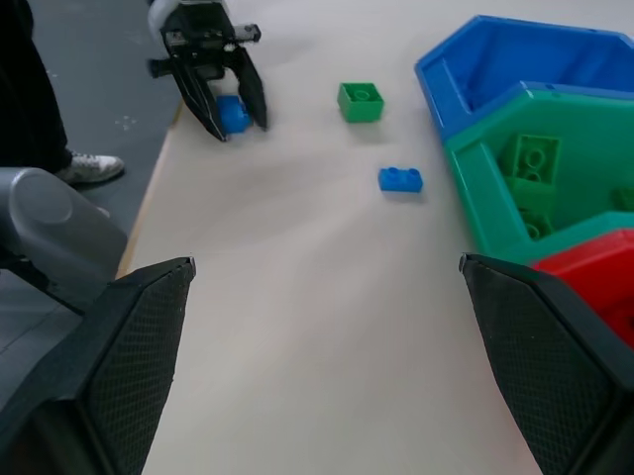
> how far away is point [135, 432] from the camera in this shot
I'd say 6.6 cm.
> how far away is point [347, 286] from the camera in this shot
I'd say 23.9 cm.
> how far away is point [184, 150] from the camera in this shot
I'd say 28.8 cm.
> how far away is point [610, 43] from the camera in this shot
I'd say 34.4 cm.
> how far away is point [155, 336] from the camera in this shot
I'd say 7.5 cm.
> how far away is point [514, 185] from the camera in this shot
I'd say 25.5 cm.
